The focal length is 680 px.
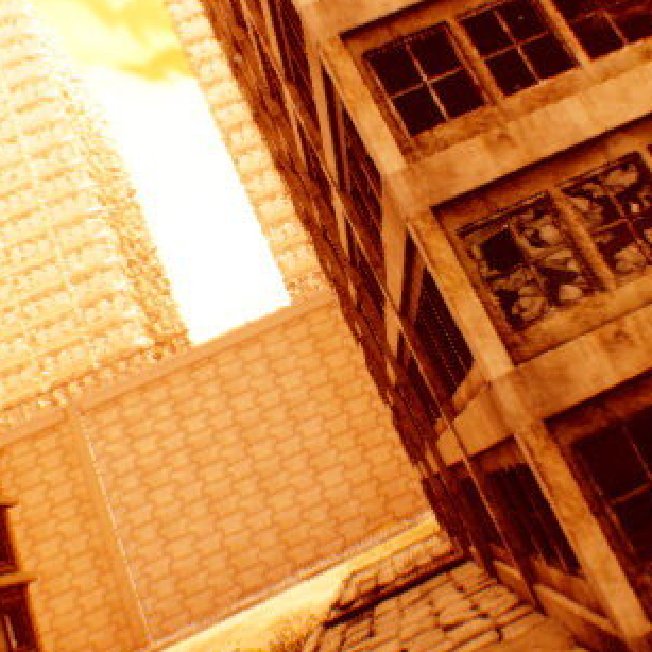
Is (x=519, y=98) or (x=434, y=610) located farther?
(x=434, y=610)

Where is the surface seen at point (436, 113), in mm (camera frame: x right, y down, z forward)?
(2271, -4343, 13407)

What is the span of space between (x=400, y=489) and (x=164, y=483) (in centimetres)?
1779

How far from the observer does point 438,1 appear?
31.7 feet

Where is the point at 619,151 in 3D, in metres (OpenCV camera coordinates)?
(3.99, -2.37, 8.85)

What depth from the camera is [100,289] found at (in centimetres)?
6744

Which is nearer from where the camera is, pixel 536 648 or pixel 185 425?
pixel 536 648

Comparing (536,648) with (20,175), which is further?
(20,175)

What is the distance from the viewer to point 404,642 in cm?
1442

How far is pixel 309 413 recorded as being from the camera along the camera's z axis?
53455 mm

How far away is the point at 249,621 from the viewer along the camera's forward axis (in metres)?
35.1

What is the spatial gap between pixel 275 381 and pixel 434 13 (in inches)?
1806

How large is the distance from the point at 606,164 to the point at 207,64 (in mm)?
71197

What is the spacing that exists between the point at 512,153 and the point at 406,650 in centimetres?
992

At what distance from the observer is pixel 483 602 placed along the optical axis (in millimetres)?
14664

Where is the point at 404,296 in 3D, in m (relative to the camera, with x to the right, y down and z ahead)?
(1.47, -0.58, 12.34)

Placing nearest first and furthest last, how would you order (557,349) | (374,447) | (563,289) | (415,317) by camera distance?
(557,349)
(415,317)
(563,289)
(374,447)

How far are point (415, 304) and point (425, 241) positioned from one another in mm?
3439

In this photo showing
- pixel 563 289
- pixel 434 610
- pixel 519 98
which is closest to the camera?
pixel 519 98

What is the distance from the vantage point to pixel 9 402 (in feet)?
215

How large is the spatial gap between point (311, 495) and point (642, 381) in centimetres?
4570

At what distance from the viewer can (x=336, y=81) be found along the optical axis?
30.8ft

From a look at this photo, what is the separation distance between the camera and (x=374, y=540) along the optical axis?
141 feet
